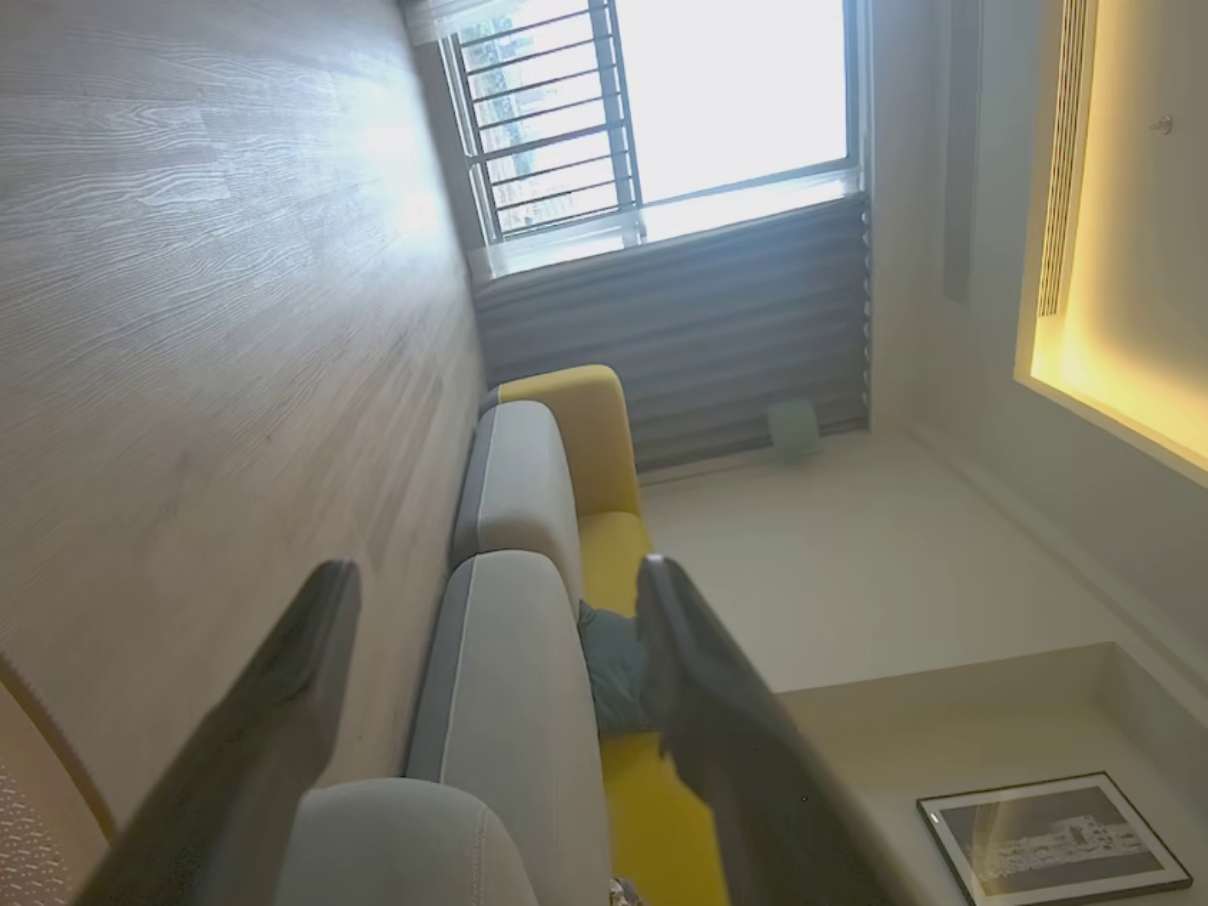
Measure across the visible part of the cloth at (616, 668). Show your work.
Physical size ≈ 36.5 cm
Endpoints: (606, 611), (629, 734)
Size in the image = √((629 - 606)² + (734 - 611)²) = 125 px
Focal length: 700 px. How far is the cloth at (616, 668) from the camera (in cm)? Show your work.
Distance = focal length × physical size / size in the image = 700 × 36.5 / 125 = 204.4 cm
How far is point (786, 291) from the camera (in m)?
3.451
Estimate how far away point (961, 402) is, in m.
3.299
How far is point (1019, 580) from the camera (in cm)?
259.4
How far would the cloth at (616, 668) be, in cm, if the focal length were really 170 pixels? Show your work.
Distance = focal length × physical size / size in the image = 170 × 36.5 / 125 = 49.6 cm
